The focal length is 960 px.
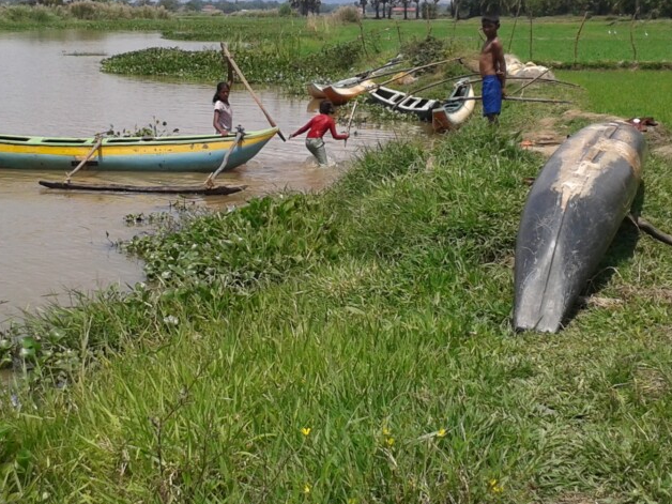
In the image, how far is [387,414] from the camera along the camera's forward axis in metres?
3.82

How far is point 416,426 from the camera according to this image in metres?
3.59

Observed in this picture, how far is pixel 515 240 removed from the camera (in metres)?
6.47

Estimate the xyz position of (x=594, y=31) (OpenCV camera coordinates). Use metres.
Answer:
(12.00, -10.29, 45.05)

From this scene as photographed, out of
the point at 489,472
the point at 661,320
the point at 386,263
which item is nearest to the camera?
the point at 489,472

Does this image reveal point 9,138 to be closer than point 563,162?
No

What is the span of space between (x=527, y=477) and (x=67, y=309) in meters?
4.03

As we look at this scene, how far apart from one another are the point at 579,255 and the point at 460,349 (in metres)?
1.33

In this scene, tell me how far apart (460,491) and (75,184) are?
33.2ft

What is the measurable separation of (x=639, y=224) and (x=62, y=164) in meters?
8.91

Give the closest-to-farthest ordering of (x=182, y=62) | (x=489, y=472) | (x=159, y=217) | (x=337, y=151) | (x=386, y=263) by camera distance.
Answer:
(x=489, y=472) → (x=386, y=263) → (x=159, y=217) → (x=337, y=151) → (x=182, y=62)

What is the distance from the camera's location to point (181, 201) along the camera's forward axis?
12.1 metres

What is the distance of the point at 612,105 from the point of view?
1660cm

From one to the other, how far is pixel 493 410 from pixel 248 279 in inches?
141

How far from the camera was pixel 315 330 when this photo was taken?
16.8 feet

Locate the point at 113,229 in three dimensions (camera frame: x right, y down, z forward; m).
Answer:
(-2.45, -0.25, 10.44)

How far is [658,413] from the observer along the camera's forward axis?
4.16 meters

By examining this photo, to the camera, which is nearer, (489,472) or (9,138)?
(489,472)

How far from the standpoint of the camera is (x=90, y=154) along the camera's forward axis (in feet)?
42.7

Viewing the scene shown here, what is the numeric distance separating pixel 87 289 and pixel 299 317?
128 inches

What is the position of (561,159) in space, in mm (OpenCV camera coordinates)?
(1576, -651, 6830)

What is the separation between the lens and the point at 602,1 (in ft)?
211

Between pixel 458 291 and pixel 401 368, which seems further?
pixel 458 291
